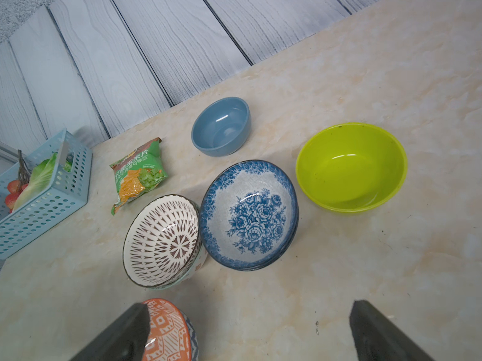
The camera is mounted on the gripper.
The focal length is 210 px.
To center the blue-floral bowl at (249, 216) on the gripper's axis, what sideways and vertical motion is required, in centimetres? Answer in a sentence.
You'd move 0.2 centimeters to the right and 6.6 centimeters down.
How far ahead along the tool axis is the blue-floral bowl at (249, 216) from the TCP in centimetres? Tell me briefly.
Something like 16.1 centimeters.
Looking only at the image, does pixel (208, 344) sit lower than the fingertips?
Yes.
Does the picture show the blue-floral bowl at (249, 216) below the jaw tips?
No.
